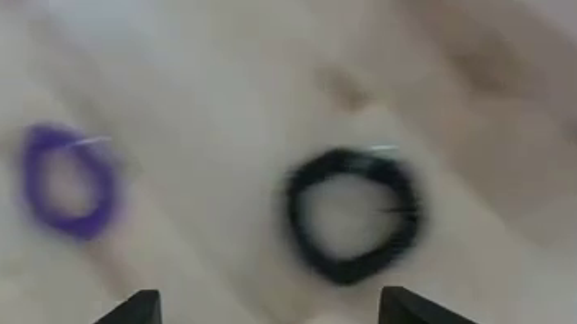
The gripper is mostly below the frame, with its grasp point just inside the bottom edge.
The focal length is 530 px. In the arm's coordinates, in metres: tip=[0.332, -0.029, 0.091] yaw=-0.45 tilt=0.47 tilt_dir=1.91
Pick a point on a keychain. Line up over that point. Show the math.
Keychain: pixel (349, 211)
Going straight down, the gripper lands at: (345, 271)
Offset right in the picture ~ 0.001 m
Offset up in the picture ~ 0.023 m
Picture right, in the arm's axes = (cos(yaw), sin(yaw)) = (cos(-0.45), sin(-0.45)) = (0.900, -0.435)
Picture up, in the arm's axes = (-sin(yaw), cos(yaw)) = (0.435, 0.900)
Move = offset right * picture right + offset up * picture up = 0.001 * (0.900, -0.435) + 0.023 * (0.435, 0.900) = (0.011, 0.020) m
New position = tip + move = (0.332, -0.029) + (0.011, 0.020) = (0.343, -0.009) m
Length of the move = sqrt(0.011**2 + 0.020**2) = 0.023 m
Lined up to begin with (within 0.02 m)? 0.023 >= 0.02, so no
